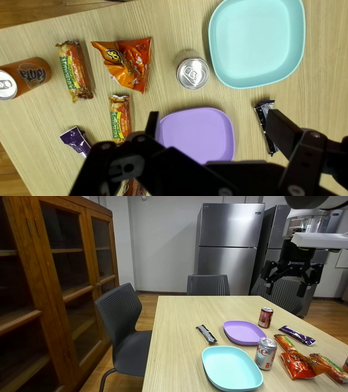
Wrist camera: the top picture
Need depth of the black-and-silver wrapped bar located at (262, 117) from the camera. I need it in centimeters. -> approx. 46.2 centimeters
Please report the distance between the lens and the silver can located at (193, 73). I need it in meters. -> approx. 0.326 meters
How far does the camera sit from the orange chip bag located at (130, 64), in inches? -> approx. 14.6 inches
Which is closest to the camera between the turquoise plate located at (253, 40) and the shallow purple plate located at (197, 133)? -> the turquoise plate
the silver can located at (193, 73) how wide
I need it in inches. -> approx. 2.1 inches
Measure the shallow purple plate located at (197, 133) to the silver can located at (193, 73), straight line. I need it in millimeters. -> approx. 205 millimeters
